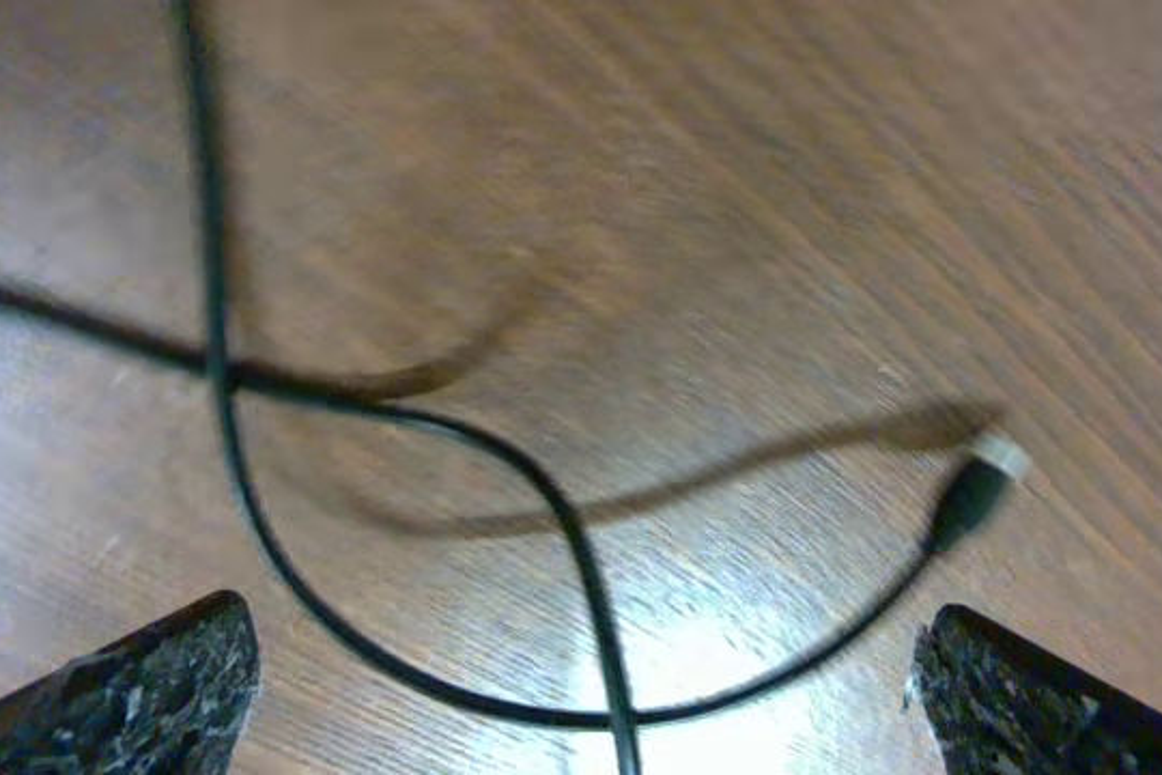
The object referred to as the small plug is roughly 2.8 cm long.
